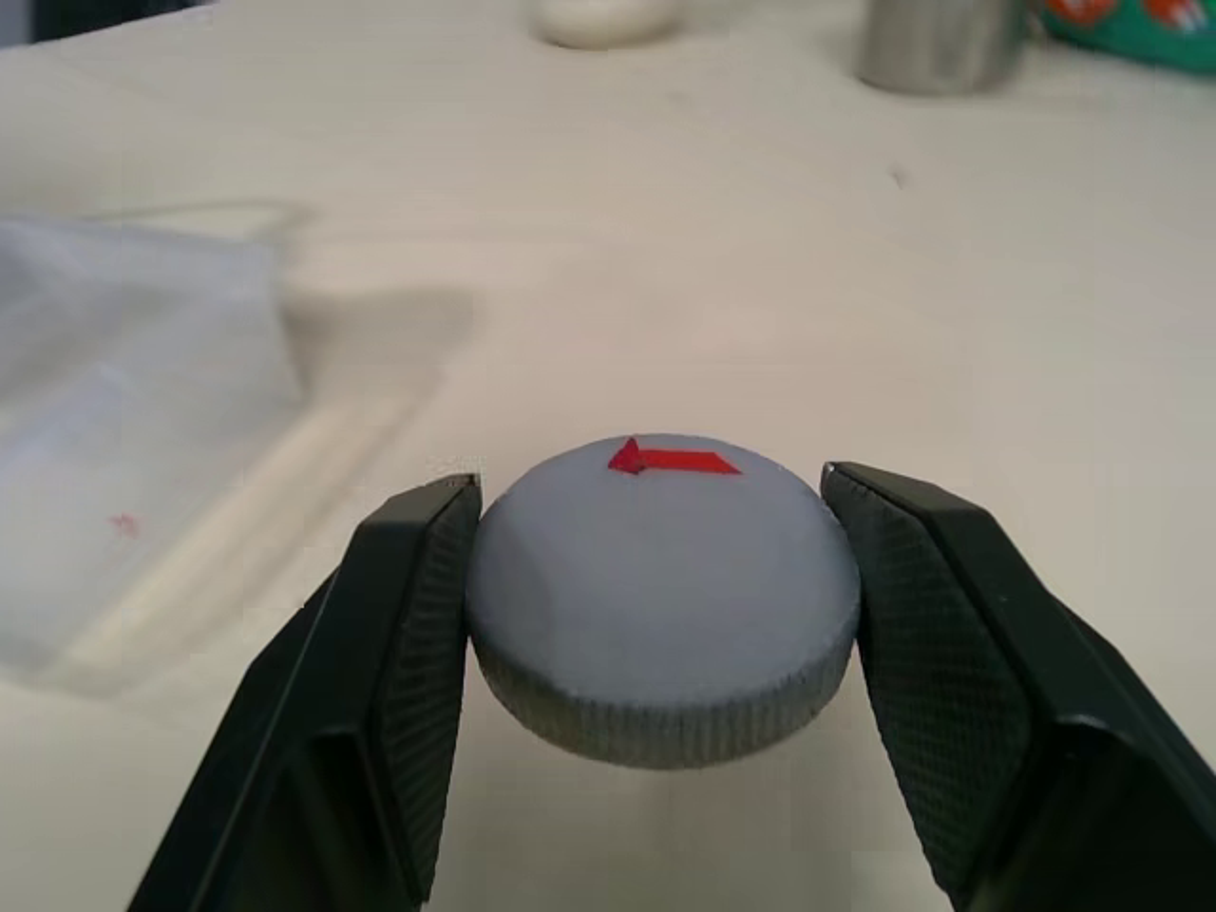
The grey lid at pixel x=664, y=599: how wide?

4.4 cm.

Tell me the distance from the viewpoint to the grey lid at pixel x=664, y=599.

8.1 cm.

